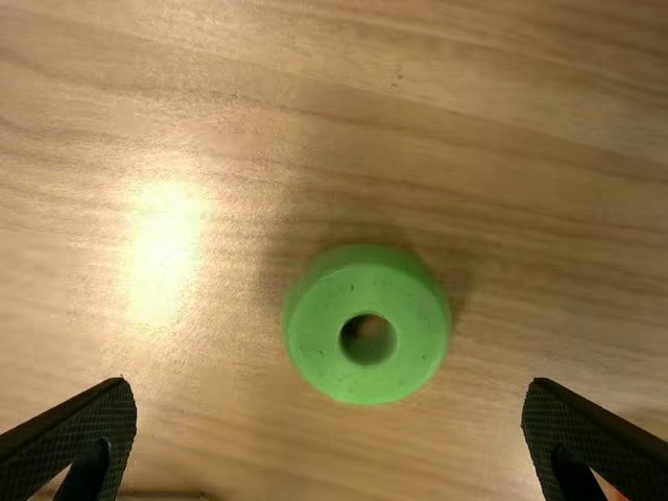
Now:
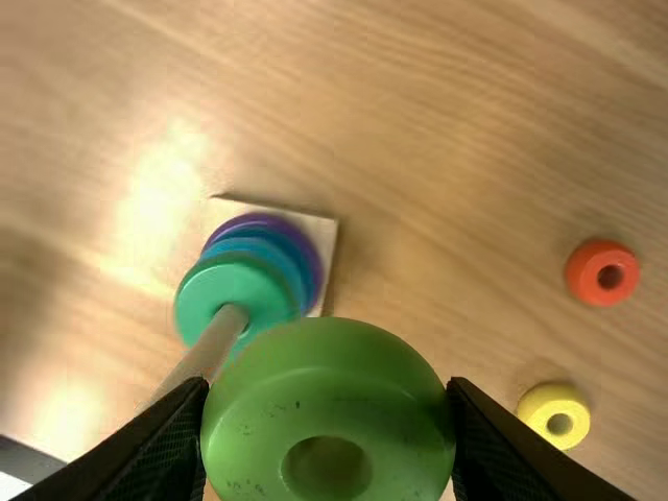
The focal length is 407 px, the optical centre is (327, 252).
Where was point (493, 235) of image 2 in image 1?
[477, 473]
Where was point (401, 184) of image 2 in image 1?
[299, 430]
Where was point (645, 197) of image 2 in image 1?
out of view
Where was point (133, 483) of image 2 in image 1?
on the gripper
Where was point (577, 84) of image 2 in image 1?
[572, 213]
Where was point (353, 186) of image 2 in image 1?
[223, 446]
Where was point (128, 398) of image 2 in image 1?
out of view
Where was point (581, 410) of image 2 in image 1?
out of view
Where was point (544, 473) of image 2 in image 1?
on the gripper
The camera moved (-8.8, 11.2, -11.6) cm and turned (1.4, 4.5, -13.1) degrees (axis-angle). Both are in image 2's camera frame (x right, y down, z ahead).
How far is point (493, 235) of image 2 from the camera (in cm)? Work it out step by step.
Match in image 1: (477, 473)
Lens distortion: small
Corrected for the turn = (477, 473) rotated by (-1.4, -4.5, 13.1) degrees = (390, 506)
Shift in y = 506 − 235 = 271 px
Pixels from centre = 506 − 252 = 254 px
Depth = (focal length × move down − pixels from centre × move ahead) / shift = (407 × 11.2 − 254 × (-11.6)) / 271 = (4558.4 − (-2946.4)) / 271 = 7504.8 / 271 = 27.7 cm
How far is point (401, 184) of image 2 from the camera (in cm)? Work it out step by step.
Match in image 1: (299, 430)
Lens distortion: small
Corrected for the turn = (299, 430) rotated by (-1.4, -4.5, 13.1) degrees = (225, 429)
Shift in y = 429 − 184 = 245 px
Pixels from centre = 429 − 252 = 177 px
Depth = (focal length × move down − pixels from centre × move ahead) / shift = (407 × 11.2 − 177 × (-11.6)) / 245 = (4558.4 − (-2053.2)) / 245 = 6611.6 / 245 = 27.0 cm
